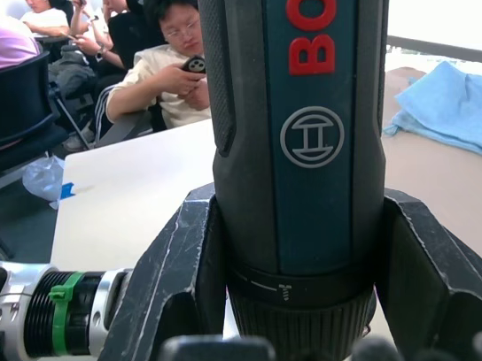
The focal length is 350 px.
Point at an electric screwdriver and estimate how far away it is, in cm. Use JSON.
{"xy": [293, 12], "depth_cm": 5.8}
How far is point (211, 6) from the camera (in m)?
0.06
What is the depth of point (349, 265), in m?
0.07
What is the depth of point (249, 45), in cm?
6.0
